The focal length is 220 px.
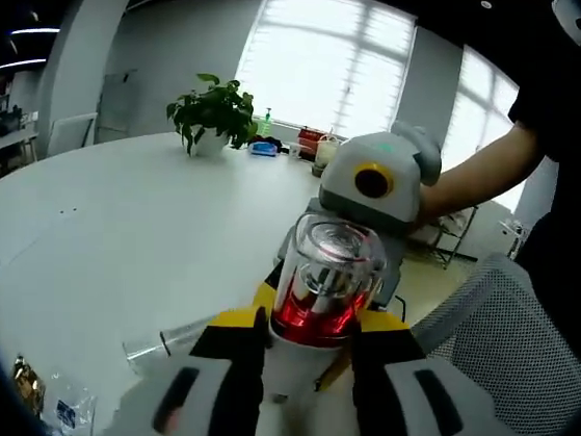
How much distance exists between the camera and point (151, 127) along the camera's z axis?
226.9 cm

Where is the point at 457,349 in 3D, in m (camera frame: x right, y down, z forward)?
(0.193, 0.160, 0.167)

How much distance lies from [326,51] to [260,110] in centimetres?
99.3

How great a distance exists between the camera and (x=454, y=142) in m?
1.922

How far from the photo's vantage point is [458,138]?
6.225 feet

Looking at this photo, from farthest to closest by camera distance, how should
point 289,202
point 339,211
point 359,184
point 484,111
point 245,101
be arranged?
point 484,111, point 245,101, point 289,202, point 339,211, point 359,184

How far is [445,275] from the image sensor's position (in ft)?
6.195

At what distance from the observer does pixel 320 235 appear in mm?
89

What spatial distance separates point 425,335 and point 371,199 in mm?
207

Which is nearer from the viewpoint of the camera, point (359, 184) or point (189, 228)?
point (359, 184)

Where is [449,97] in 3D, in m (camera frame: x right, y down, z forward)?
(1.792, -1.381, 1.728)

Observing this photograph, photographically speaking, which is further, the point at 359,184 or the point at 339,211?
the point at 339,211

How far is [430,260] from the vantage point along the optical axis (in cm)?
213.3

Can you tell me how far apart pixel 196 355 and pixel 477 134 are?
3.110 meters

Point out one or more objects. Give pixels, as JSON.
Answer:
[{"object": "white table", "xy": [116, 244]}]

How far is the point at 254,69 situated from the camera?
78.41 inches

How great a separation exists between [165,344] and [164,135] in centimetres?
129.5

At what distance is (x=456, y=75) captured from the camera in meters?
1.595
